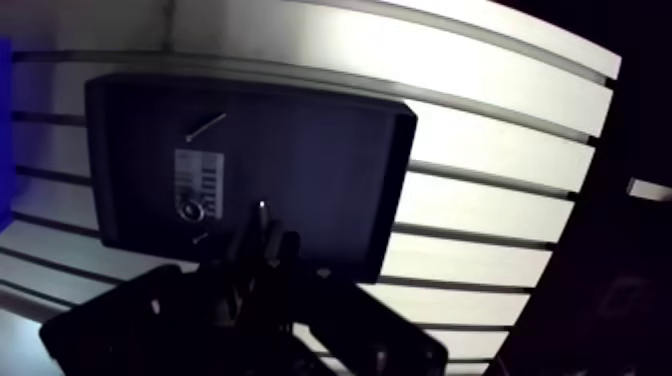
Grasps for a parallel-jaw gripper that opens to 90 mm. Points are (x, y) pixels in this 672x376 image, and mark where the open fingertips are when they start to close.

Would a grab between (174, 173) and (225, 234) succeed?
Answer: Yes

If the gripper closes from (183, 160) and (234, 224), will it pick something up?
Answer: No

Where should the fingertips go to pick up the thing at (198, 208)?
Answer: [[171, 191], [219, 222]]

